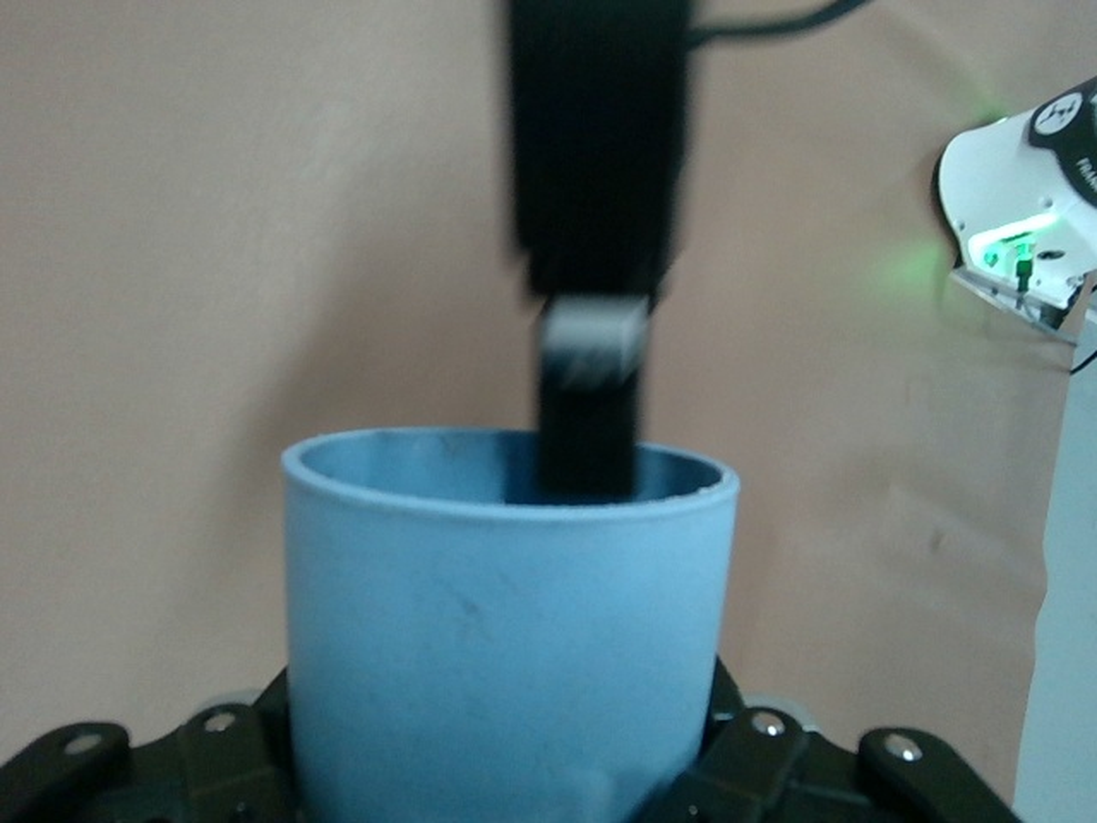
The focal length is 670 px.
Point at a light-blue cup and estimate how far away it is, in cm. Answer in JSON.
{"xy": [504, 647], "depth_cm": 8.7}
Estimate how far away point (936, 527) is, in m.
0.647
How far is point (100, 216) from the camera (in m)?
0.418
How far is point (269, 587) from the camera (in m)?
0.429
